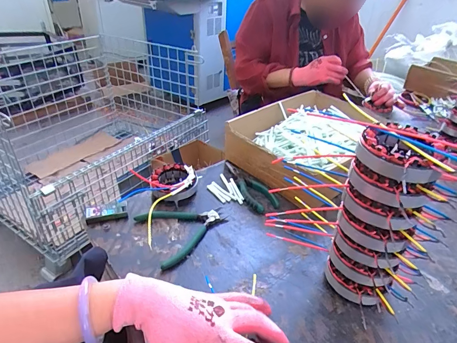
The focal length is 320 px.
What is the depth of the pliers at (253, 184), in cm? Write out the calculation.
Edges: (225, 161), (275, 209)
Actual size parallel to the image plane ≈ 13.6 cm
Size in the image = √((275 − 225)² + (209 − 161)²) = 69 px
Distance from the camera = focal length × actual size / size in the image = 320 × 13.6 / 69 = 63.1 cm
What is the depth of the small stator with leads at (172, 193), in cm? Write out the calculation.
Edges: (191, 165), (150, 249)
Actual size parallel to the image plane ≈ 16.0 cm
Size in the image = √((191 − 150)² + (249 − 165)²) = 93 px
Distance from the camera = focal length × actual size / size in the image = 320 × 16.0 / 93 = 55.1 cm
